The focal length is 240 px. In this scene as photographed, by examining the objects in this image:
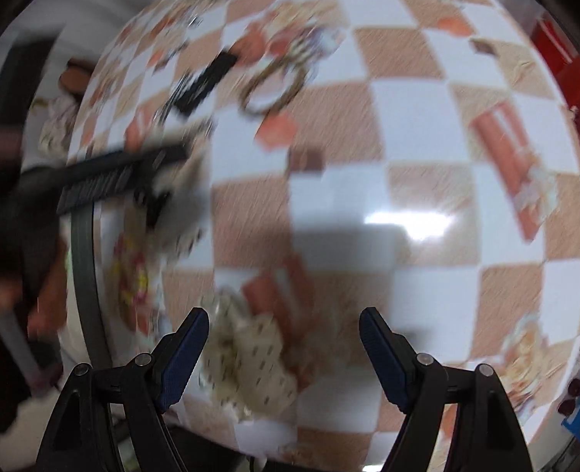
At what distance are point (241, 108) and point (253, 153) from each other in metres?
0.044

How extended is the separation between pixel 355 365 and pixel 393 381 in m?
0.082

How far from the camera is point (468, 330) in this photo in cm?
11.6

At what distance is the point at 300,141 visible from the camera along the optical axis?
155 millimetres

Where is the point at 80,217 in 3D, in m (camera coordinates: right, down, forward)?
(-0.277, -0.030, 0.222)

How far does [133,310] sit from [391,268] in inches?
10.08

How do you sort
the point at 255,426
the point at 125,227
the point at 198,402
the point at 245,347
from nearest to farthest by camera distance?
the point at 245,347 → the point at 255,426 → the point at 198,402 → the point at 125,227

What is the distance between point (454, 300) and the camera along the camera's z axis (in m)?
0.121

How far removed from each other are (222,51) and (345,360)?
0.285 m

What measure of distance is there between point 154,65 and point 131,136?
109 mm

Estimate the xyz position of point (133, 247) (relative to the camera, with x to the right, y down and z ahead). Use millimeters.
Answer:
(-164, 10, 209)

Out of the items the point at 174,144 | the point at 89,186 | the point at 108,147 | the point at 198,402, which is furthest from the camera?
the point at 108,147

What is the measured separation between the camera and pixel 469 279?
4.64 inches

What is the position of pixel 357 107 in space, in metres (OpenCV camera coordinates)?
(0.047, -0.089, 0.142)

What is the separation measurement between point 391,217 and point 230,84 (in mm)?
171

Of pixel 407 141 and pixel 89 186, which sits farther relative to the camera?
pixel 407 141

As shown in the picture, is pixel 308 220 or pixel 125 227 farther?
pixel 125 227

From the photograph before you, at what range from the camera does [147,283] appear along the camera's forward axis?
7.96 inches

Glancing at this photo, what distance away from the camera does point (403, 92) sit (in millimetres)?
131

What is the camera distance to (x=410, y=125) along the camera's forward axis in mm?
131

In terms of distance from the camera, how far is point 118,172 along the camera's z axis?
0.087 metres

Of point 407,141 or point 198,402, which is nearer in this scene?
point 407,141

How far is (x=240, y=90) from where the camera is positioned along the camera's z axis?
0.171 meters
